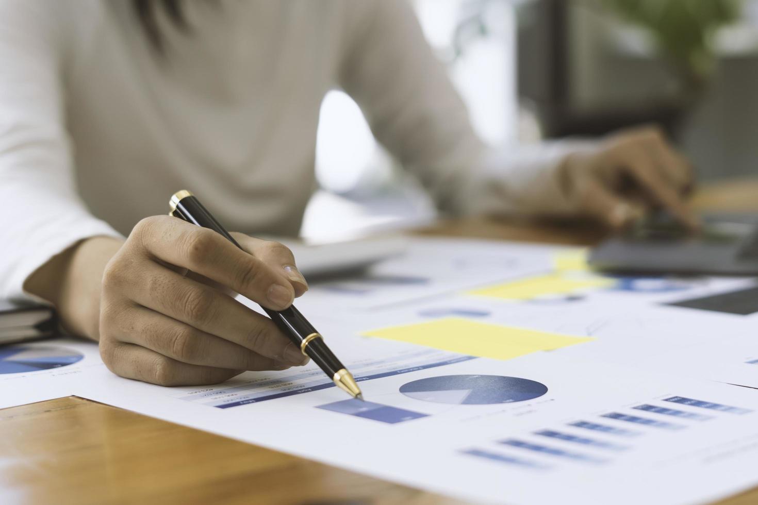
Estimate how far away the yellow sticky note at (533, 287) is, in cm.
106.9
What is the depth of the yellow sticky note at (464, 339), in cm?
90.8
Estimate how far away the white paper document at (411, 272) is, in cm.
113.3
